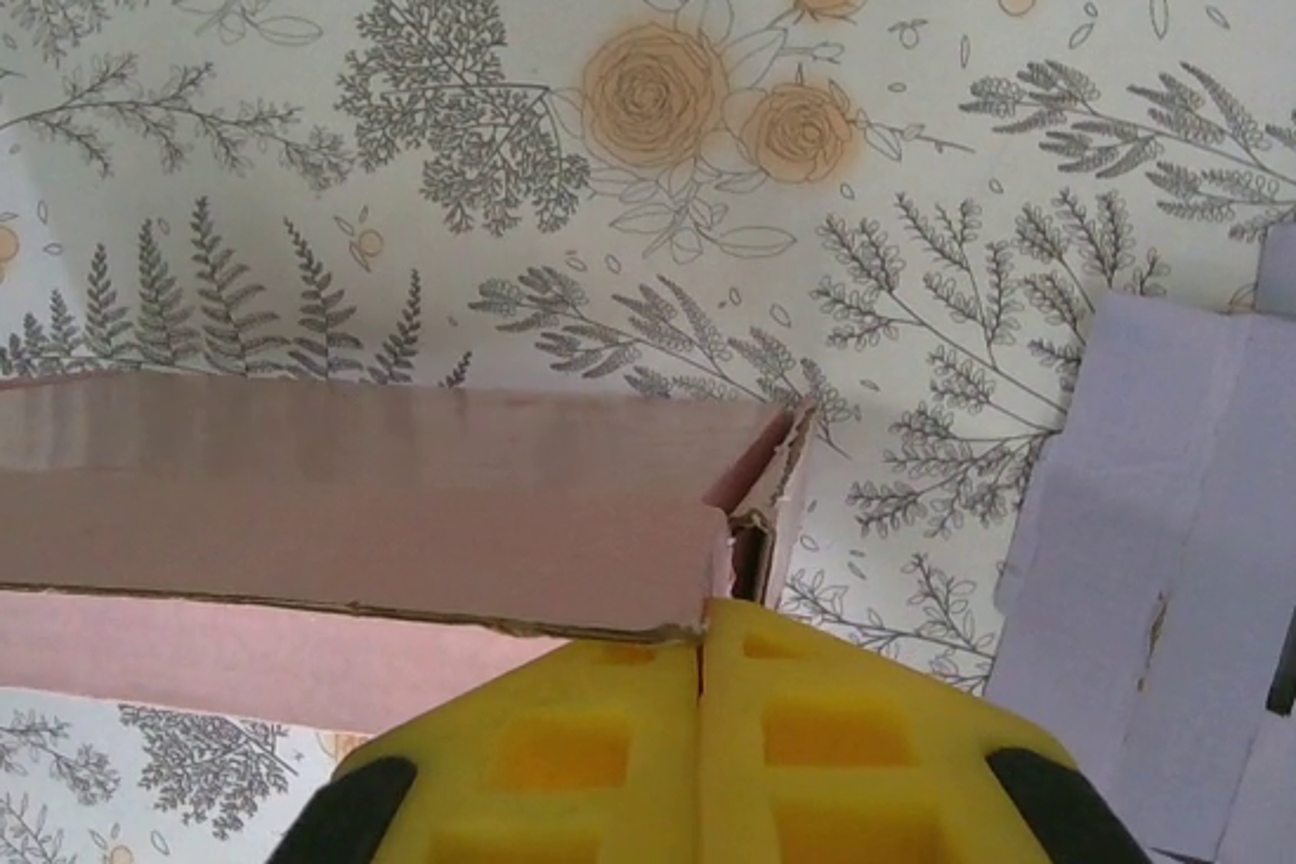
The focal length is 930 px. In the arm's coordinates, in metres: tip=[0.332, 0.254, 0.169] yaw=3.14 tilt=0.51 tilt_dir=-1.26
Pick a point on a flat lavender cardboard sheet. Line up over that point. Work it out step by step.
Flat lavender cardboard sheet: pixel (1247, 511)
Spot straight below the gripper: (787, 465)
Error right in the image ~ 0.106 m
Error up in the image ~ -0.011 m
Image right, in the arm's axes = (cos(yaw), sin(yaw)) = (cos(3.14), sin(3.14)) = (-1.000, 0.002)
Image up, in the arm's axes = (-sin(yaw), cos(yaw)) = (-0.002, -1.000)
Move = error right * image right + error up * image up = 0.106 * (-1.000, 0.002) + (-0.011) * (-0.002, -1.000) = (-0.106, 0.011) m
Target = tip + move = (0.332, 0.254) + (-0.106, 0.011) = (0.226, 0.265) m
Distance to move = sqrt((-0.106)**2 + 0.011**2) = 0.107 m
Lined up before the move (within 0.02 m)? 0.107 >= 0.02, so no
